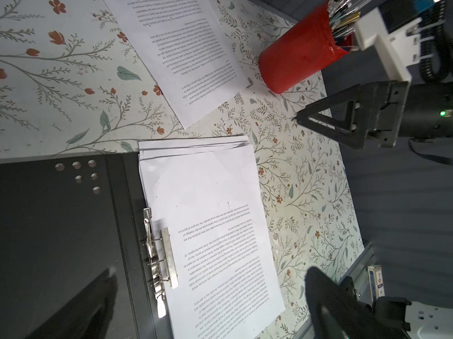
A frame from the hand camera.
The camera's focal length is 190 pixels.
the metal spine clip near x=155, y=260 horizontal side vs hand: left
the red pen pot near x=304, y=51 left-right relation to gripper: right
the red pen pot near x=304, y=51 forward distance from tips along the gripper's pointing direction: 36.3 centimeters
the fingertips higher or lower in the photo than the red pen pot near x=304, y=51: lower
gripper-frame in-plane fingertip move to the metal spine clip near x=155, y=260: 7.0 centimeters left and 12.0 centimeters down
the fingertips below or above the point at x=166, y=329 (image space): above
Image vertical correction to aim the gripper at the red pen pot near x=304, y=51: up
